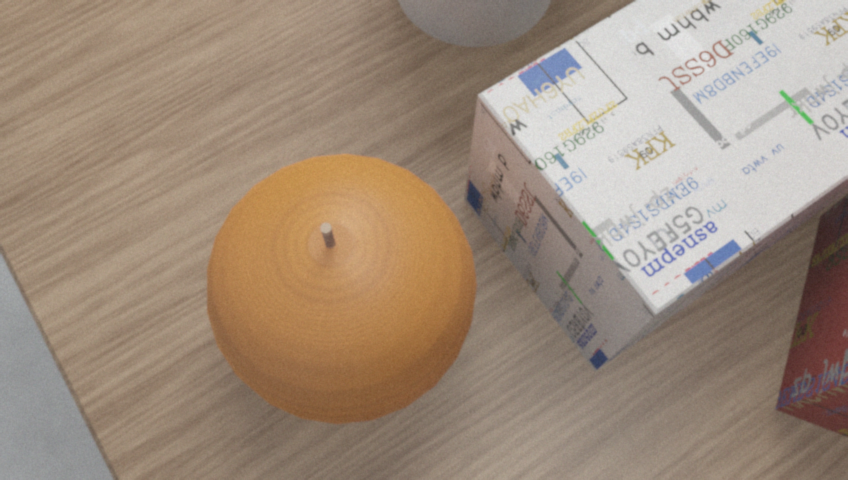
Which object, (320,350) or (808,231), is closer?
(320,350)

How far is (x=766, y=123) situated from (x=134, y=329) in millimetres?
194

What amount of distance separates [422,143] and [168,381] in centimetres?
11.5

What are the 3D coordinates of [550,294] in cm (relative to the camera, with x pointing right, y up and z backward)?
(3.9, -1.7, -23.8)

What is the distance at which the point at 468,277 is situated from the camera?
7.99 inches

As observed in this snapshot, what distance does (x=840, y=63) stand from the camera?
204 millimetres

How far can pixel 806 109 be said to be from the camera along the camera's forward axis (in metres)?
0.20

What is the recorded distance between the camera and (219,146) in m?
0.27

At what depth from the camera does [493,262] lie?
25.6cm

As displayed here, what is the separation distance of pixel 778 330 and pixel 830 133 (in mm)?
77

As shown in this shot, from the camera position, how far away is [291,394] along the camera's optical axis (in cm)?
19.1

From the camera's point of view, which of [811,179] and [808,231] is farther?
[808,231]

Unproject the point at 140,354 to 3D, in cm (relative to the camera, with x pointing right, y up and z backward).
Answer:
(-8.9, -3.6, -24.4)

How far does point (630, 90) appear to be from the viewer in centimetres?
20.1

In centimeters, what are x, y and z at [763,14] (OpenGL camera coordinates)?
(9.2, 6.1, -21.0)

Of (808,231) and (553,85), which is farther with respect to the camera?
(808,231)

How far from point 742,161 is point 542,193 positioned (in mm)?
50

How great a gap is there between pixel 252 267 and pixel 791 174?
134mm

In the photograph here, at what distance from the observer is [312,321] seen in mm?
182

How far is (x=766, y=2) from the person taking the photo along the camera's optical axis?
21.1cm

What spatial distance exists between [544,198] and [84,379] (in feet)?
0.50
